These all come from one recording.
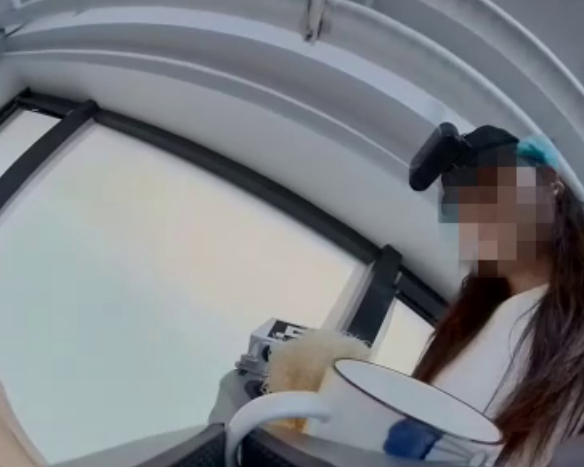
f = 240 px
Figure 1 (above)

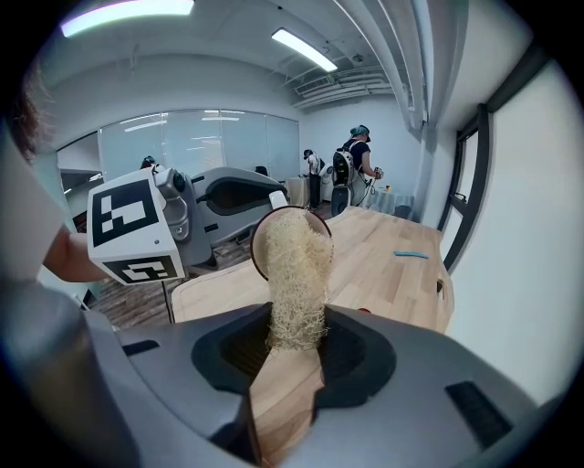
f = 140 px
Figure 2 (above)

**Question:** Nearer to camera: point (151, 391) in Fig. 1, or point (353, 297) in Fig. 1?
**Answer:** point (151, 391) in Fig. 1

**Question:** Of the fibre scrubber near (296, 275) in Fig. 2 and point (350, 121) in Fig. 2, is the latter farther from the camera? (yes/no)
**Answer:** Yes.

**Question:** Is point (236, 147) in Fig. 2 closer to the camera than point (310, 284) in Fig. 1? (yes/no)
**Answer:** No.

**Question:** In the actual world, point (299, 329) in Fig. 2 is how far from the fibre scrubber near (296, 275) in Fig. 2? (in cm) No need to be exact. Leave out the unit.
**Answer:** 4

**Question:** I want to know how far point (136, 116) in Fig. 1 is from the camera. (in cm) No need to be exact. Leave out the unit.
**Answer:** 109

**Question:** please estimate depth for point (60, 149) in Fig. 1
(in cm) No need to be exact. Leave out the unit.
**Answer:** 98

